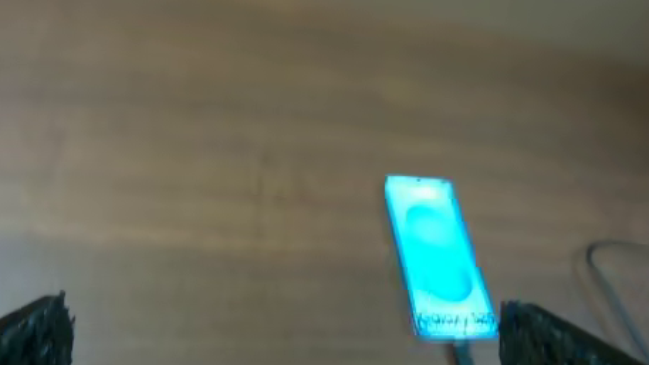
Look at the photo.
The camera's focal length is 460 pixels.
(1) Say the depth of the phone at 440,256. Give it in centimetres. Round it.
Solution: 39 cm
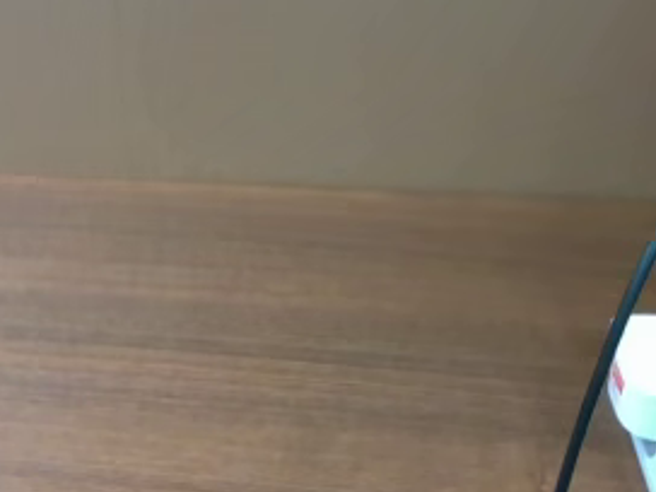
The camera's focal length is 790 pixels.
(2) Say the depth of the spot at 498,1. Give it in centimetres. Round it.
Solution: 57 cm
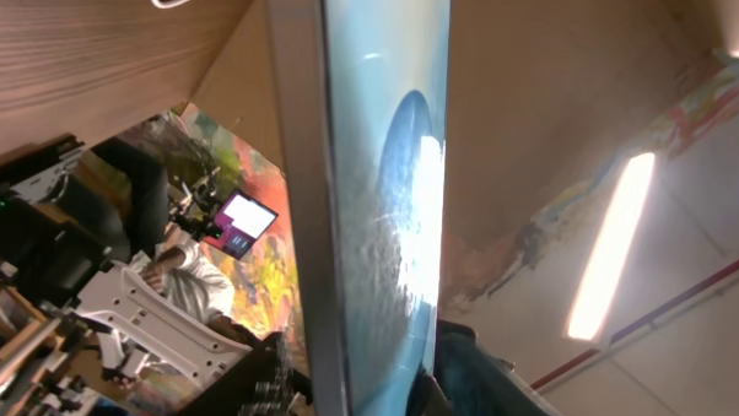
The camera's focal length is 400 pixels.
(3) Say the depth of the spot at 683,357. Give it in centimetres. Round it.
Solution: 242 cm
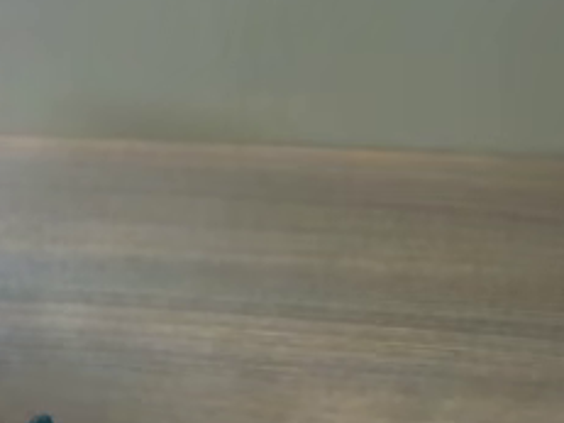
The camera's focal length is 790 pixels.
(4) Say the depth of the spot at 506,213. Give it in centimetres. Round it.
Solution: 53 cm
